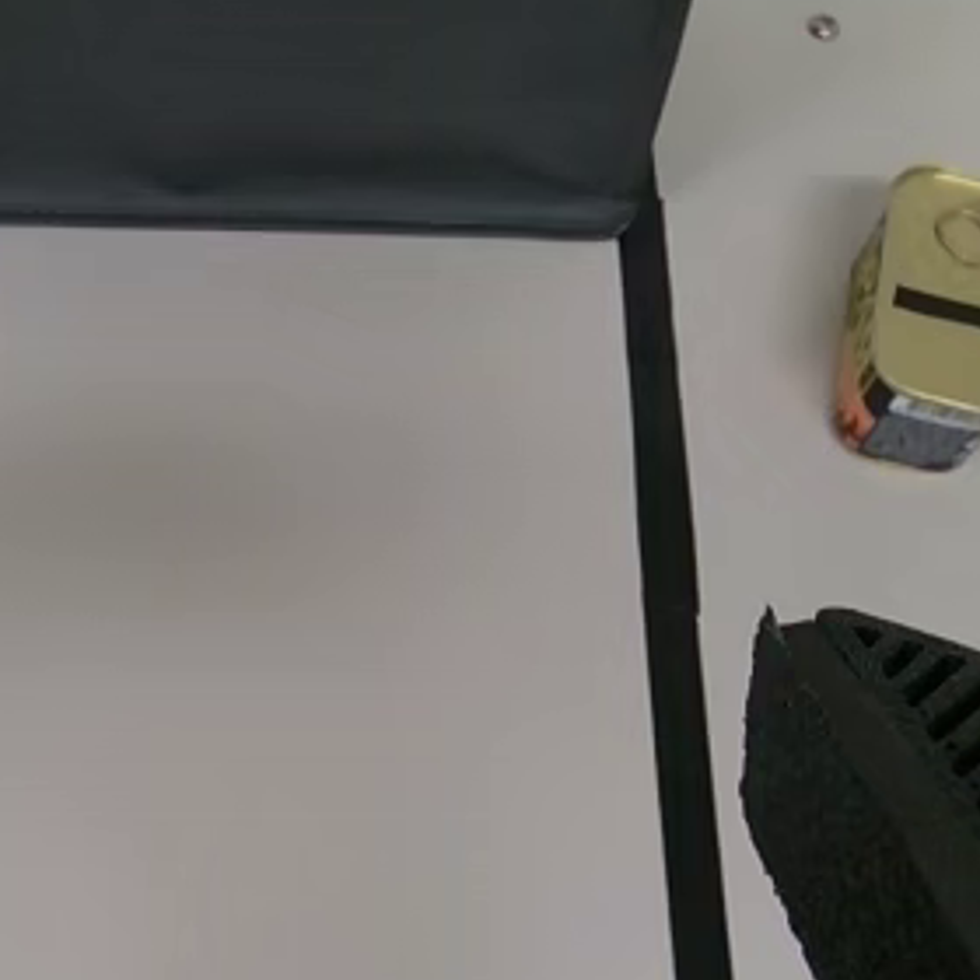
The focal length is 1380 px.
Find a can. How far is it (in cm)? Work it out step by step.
Location: (946, 285)
Endpoints: (926, 466), (958, 177)
Size in pixels = √((958 - 926)² + (466 - 177)²) = 291 px
Physical size ≈ 10.7 cm
Distance from the camera = focal length × physical size / size in pixels = 1380 × 10.7 / 291 = 50.7 cm
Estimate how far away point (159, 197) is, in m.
0.53
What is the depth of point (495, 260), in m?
0.53
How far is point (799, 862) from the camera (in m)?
0.10
